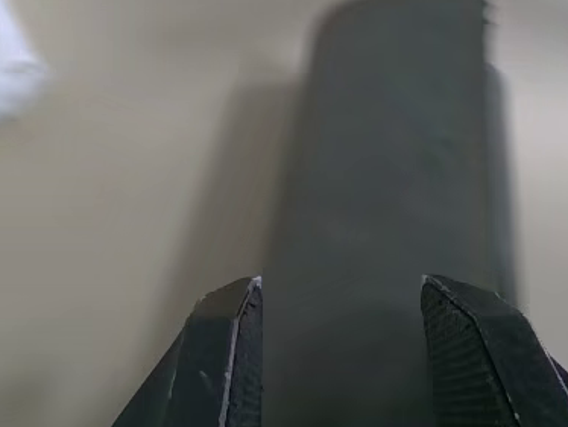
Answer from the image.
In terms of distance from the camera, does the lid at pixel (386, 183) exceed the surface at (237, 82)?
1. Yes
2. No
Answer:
2
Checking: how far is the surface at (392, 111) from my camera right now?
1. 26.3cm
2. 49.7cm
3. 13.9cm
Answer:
3
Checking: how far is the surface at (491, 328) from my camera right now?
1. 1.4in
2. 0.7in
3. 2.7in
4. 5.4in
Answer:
3
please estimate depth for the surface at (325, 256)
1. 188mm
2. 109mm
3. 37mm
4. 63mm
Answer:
2
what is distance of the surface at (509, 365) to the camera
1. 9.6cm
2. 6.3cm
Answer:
2
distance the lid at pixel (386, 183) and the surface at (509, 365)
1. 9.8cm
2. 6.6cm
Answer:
2
